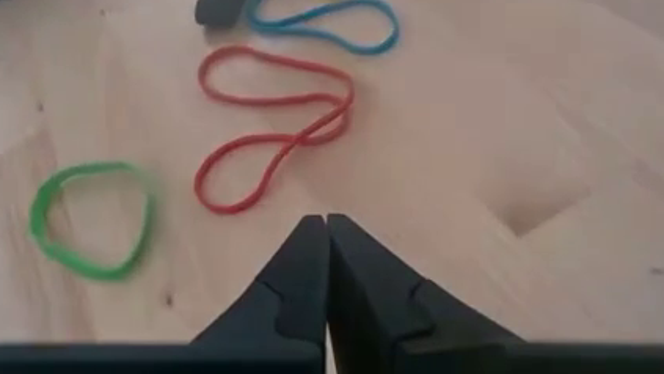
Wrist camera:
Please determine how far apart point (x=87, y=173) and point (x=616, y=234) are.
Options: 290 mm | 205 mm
205 mm
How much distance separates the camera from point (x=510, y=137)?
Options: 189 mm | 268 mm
189 mm
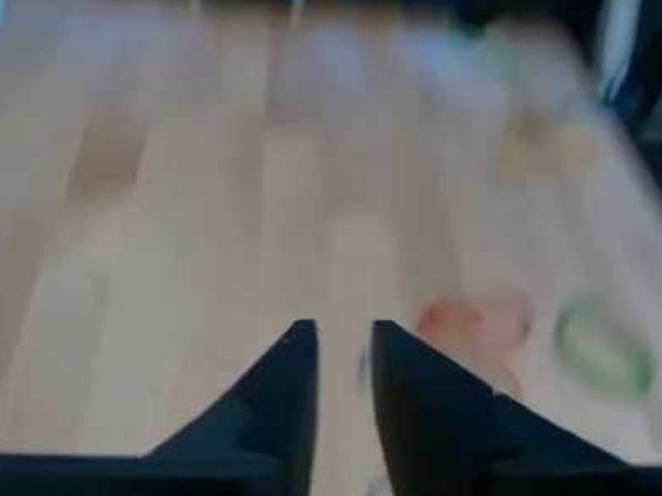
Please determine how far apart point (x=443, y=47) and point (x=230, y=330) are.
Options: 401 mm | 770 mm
401 mm
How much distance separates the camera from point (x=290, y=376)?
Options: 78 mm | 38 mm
78 mm
